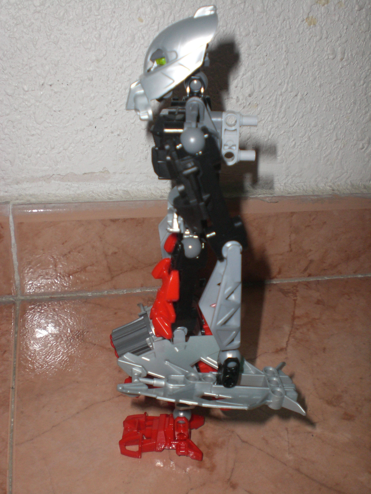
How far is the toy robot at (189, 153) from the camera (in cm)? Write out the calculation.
Opposite edges: (167, 26), (230, 409)
Actual span ≈ 19.2 cm
Apparent span = √((230 - 167)² + (409 - 26)²) = 388 px
Focal length ≈ 540 px
Distance = focal length × actual span / apparent span = 540 × 19.2 / 388 = 26.7 cm
